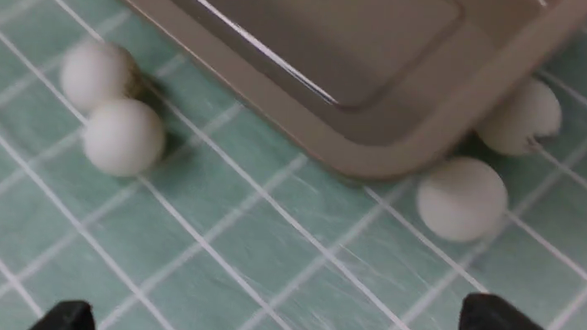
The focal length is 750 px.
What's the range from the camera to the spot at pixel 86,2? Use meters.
0.339 meters
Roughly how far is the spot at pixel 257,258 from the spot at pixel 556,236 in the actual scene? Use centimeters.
11.5 centimeters
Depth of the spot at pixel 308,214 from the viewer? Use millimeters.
303 millimeters
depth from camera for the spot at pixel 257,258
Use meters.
0.300 meters
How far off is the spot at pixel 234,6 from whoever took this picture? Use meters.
0.343 meters
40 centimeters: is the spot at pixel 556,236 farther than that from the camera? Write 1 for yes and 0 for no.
0
